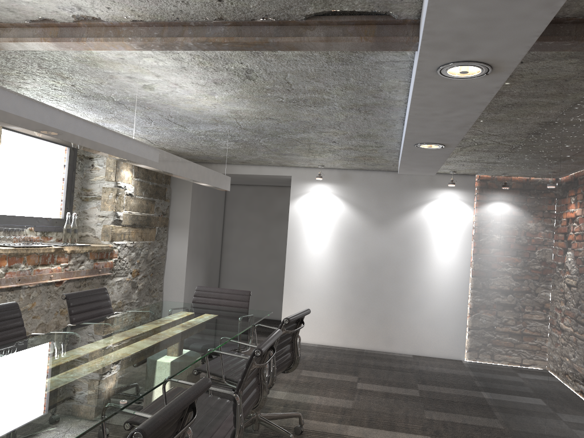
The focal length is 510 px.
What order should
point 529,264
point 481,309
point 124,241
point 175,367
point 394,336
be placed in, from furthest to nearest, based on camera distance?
point 394,336 → point 124,241 → point 481,309 → point 529,264 → point 175,367

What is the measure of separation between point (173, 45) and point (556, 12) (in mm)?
1391

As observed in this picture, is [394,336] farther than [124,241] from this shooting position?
Yes

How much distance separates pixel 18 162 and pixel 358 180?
3621 millimetres

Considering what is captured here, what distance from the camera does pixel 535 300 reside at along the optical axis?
129 inches

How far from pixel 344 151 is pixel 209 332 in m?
2.50

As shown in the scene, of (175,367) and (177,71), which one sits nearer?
(175,367)

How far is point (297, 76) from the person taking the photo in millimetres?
2651

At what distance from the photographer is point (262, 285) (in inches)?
303

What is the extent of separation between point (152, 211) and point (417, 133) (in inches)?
150

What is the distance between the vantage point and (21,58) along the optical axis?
267cm

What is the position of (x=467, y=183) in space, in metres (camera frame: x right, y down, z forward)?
(2.04, -0.42, 5.89)

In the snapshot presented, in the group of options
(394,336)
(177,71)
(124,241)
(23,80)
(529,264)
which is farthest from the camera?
(394,336)

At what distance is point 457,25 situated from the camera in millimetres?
1579

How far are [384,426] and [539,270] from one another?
4.98ft

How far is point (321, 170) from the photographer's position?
6.21 metres

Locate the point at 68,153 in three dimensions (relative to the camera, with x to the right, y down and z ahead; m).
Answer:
(-2.22, -0.65, 5.02)

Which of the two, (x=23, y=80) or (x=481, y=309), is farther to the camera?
(x=481, y=309)

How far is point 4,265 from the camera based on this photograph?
3740 millimetres

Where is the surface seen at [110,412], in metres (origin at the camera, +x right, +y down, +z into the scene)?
(-0.59, 0.63, 1.65)

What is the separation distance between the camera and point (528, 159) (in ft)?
12.0

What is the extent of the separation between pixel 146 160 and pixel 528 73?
1917 mm

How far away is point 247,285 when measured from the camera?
25.4 ft
